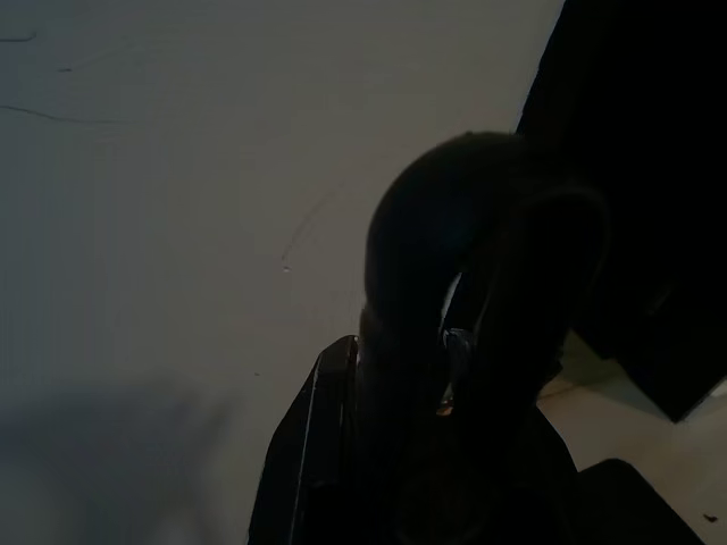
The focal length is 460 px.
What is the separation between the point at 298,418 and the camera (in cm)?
7.7

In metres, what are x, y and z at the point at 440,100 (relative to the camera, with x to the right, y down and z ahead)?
(0.038, -0.080, 0.218)

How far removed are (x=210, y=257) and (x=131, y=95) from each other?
0.083 meters

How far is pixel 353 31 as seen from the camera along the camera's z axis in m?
0.182

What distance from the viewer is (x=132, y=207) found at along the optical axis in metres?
0.194

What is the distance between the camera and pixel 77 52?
152 millimetres

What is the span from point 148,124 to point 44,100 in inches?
1.28

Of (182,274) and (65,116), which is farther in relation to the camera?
(182,274)

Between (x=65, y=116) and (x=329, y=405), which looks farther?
(x=65, y=116)

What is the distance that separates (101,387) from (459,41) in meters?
0.254

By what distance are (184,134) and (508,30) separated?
15.0 cm

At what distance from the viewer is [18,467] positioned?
0.264 m

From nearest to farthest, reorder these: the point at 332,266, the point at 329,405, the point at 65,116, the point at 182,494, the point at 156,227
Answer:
1. the point at 329,405
2. the point at 65,116
3. the point at 156,227
4. the point at 332,266
5. the point at 182,494

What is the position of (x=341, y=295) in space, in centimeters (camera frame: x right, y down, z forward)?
(-1.2, 1.7, 28.1)

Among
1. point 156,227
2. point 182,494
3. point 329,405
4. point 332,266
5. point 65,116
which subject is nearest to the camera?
point 329,405

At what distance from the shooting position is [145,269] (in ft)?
0.710

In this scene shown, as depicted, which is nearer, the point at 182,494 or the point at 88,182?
the point at 88,182

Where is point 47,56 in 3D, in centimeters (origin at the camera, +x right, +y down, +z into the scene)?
(-10.2, -6.9, 15.0)

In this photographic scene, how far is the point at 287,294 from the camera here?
263 millimetres

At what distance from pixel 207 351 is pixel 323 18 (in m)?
0.186

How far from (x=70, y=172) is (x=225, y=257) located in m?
0.076

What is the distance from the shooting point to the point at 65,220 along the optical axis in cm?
18.6

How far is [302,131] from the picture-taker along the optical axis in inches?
7.96
